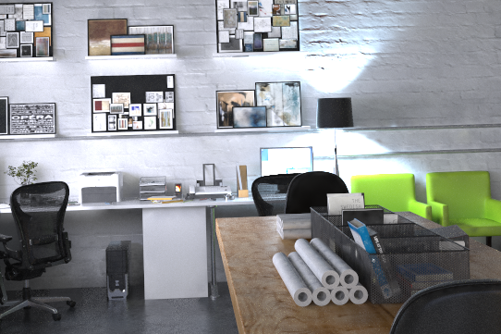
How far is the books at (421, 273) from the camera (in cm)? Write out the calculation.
Opposite edges: (398, 273), (453, 273)
Real size: about 17.6 cm
Apparent size = 453 - 398 = 55 px
Focal length: about 820 px
Depth = focal length * real size / apparent size = 820 * 17.6 / 55 = 262.4 cm
